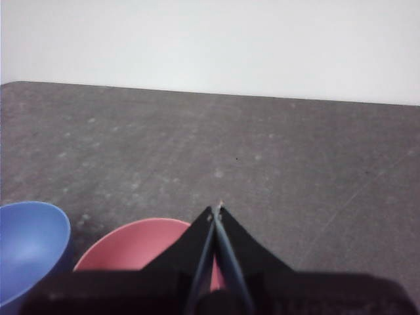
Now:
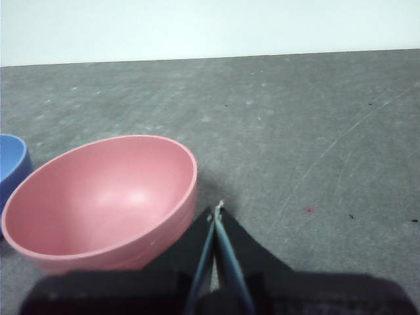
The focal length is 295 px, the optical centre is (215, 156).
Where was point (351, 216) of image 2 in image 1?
hidden
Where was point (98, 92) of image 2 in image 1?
[116, 128]
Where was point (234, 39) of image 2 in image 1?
[244, 79]
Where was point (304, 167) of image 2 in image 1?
[307, 242]
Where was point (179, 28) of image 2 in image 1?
[193, 65]
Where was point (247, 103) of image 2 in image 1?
[256, 158]
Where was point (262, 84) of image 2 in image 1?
[270, 136]
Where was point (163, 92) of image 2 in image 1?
[177, 134]
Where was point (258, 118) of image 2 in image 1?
[266, 178]
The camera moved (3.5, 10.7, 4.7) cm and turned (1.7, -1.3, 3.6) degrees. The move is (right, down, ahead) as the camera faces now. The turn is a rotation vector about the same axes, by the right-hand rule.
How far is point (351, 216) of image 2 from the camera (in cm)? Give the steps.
In image 1: hidden, so can't triangulate
Depth ~ 27.7 cm
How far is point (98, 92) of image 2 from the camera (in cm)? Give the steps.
In image 1: (116, 128)
Lens distortion: small
With the camera's turn undone = (116, 128) rotated by (-1.7, 1.3, -3.6) degrees = (122, 143)
Disparity in y = 143 - 92 = 51 px
Pixels from centre = 143 - 156 = -13 px
Depth = (focal length * move down - pixels from centre * move ahead) / disparity = (295 * 10.7 - (-13) * 4.7) / 51 = (3156.5 - (-61.1)) / 51 = 3217.6 / 51 = 63.1 cm
